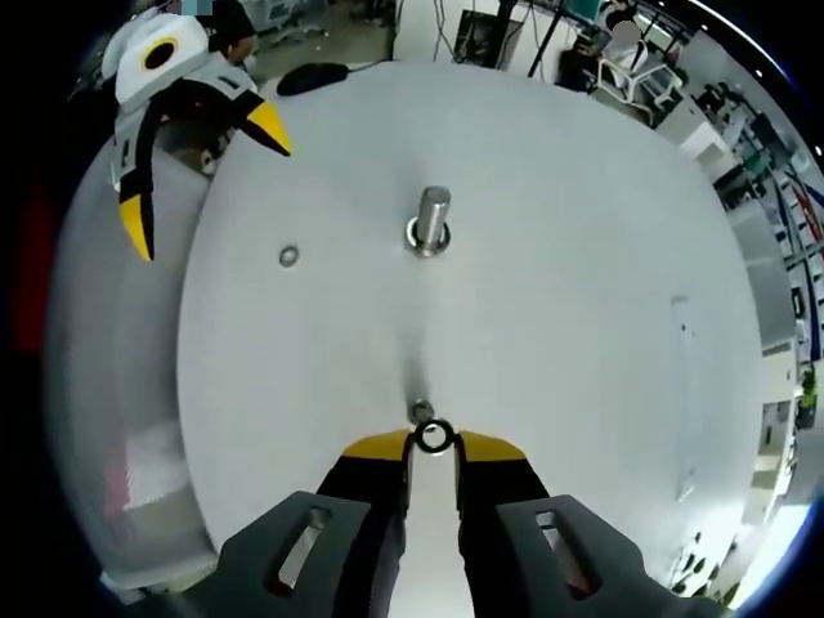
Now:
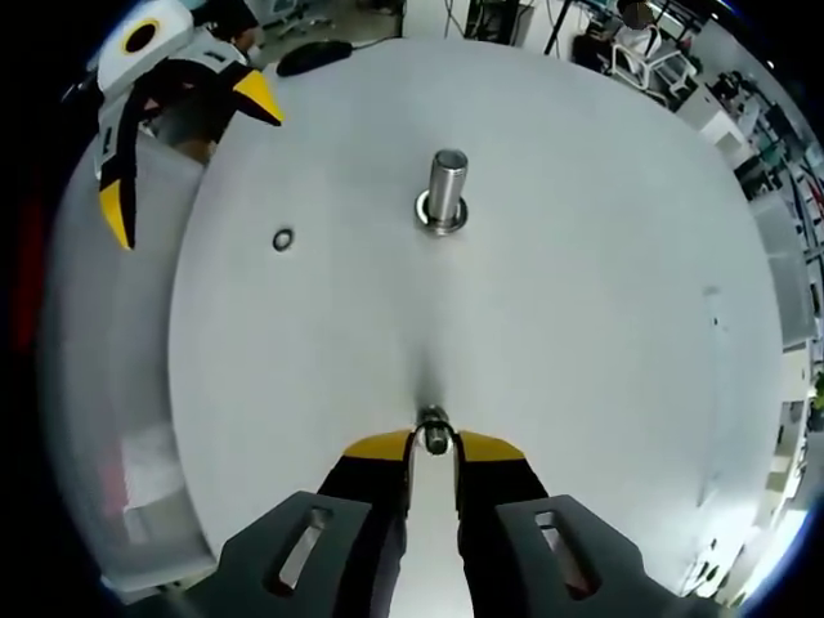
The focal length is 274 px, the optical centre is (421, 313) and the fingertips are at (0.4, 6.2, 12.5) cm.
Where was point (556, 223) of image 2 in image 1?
[532, 242]
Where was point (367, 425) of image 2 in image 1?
[364, 427]
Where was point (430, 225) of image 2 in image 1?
[418, 248]
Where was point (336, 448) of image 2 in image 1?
[335, 448]
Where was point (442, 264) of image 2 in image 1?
[429, 281]
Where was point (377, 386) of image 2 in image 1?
[374, 391]
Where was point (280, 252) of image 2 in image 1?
[286, 267]
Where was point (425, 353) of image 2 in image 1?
[416, 361]
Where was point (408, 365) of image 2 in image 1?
[401, 372]
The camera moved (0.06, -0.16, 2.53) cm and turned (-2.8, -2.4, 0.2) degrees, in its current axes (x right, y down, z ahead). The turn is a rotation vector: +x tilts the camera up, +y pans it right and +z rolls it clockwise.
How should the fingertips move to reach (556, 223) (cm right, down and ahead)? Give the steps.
Match in image 1: (532, 242)
Lens distortion: too large to triangulate
Depth ≈ 19.7 cm
Right of the camera ≈ 11.1 cm
Down from the camera ≈ -7.4 cm
From the fingertips = (right, down, depth) - fingertips = (11.1, -7.4, 19.7) - (0.4, 6.2, 12.5) = (10.7, -13.6, 7.2) cm
Would closing now pinch that exact spot? no
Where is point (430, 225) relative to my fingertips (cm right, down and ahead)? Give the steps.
Match in image 1: (418, 248)
Lens distortion: small
Without the rotation = (418, 248) rotated by (2.8, 2.4, -0.2) degrees = (429, 234)
Disparity in y = 234 - 225 = 9 px, too small to triangulate
Depth ≈ 17.5 cm
Right of the camera ≈ 0.6 cm
Down from the camera ≈ -5.8 cm
From the fingertips = (right, down, depth) - fingertips = (0.6, -5.8, 17.5) - (0.4, 6.2, 12.5) = (0.2, -12.0, 5.0) cm
Would closing now pinch that exact spot? no
